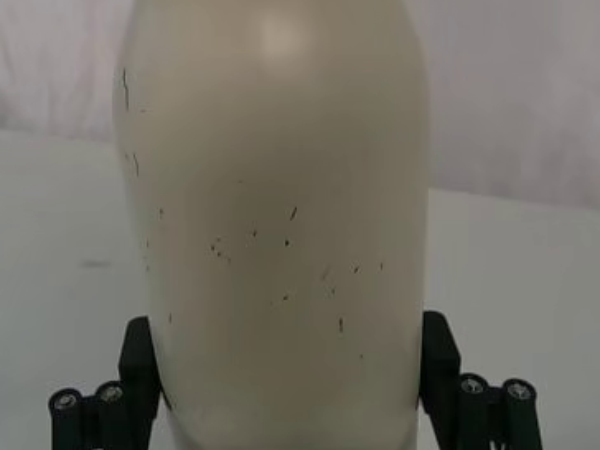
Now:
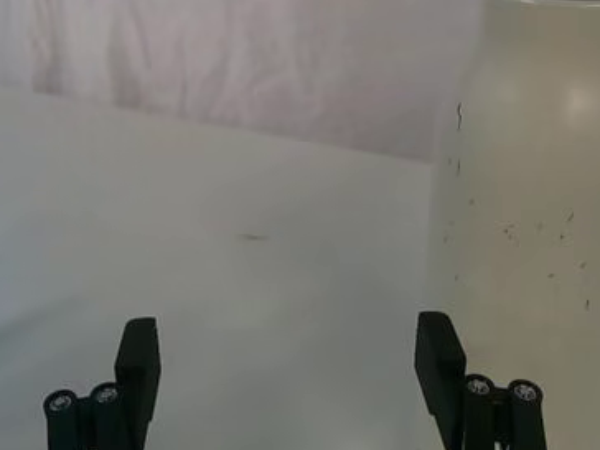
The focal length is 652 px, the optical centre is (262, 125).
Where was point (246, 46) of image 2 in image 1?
[110, 55]
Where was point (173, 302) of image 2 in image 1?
out of view
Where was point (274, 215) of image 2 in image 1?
[128, 235]
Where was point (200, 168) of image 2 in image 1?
[59, 188]
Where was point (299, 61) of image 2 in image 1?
hidden
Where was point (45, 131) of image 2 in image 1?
out of view
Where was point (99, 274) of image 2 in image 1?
out of view
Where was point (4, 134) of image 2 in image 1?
out of view
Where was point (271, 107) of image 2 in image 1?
hidden
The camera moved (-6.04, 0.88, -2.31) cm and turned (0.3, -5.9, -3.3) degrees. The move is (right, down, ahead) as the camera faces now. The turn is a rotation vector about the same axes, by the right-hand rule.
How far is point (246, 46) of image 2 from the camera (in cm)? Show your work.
In image 1: (110, 55)
Lens distortion: small
Corrected for the turn = (110, 55) rotated by (-0.3, 5.9, 3.3) degrees = (183, 53)
Disparity in x = 183 - 246 = -63 px
Pixels from centre = 183 - 262 = -79 px
Depth = (focal length × move right - pixels from centre × move ahead) / disparity = (652 × (-6.04) - (-79) × (-2.31)) / (-63) = (-3938.08 - 182.49) / (-63) = -4120.57 / (-63) = 65.4 cm
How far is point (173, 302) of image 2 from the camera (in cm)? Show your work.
In image 1: out of view, so can't triangulate
Estimated depth ≈ 38.9 cm
